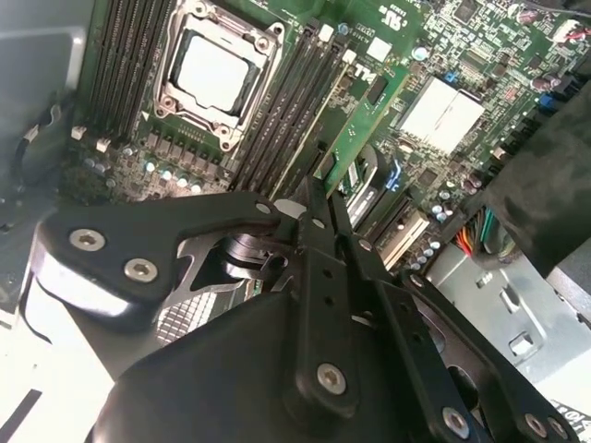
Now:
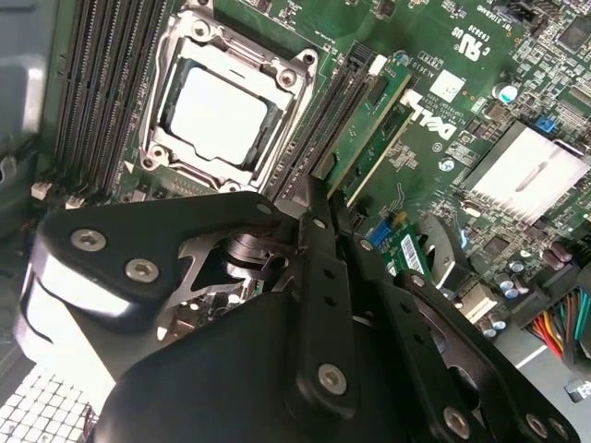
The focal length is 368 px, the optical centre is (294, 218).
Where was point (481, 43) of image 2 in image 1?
[400, 17]
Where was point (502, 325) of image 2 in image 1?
[437, 245]
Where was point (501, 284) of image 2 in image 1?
[433, 209]
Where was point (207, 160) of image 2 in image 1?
[205, 108]
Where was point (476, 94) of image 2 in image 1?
[401, 55]
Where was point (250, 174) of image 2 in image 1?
[237, 119]
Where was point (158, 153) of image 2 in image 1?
[168, 103]
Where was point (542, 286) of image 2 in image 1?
[463, 209]
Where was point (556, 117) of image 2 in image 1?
[460, 73]
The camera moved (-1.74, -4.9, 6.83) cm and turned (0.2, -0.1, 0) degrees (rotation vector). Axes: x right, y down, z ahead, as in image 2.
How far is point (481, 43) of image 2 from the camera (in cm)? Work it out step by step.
Match in image 1: (400, 17)
Lens distortion: small
With the camera's turn undone = (400, 17) rotated by (-0.2, 0.1, 0) degrees = (400, 19)
Disparity in x = 400 − 481 = -81 px
Pixels from centre = 400 − 294 = 106 px
Depth = (focal length × move right − pixels from centre × move ahead) / disparity = (368 × (-1.74) − 106 × 6.83) / (-81) = (-640.32 − 723.98) / (-81) = -1364.3 / (-81) = 16.8 cm
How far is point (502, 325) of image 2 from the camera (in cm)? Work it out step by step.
Match in image 1: (437, 245)
Lens distortion: small
With the camera's turn undone = (437, 245) rotated by (-0.2, 0.1, 0) degrees = (438, 246)
Disparity in y = 246 − 325 = -79 px
Pixels from centre = 246 − 218 = 28 px
Depth = (focal length × move down − pixels from centre × move ahead) / disparity = (368 × (-4.9) − 28 × 6.83) / (-79) = (-1803.2 − 191.24) / (-79) = -1994.44 / (-79) = 25.2 cm
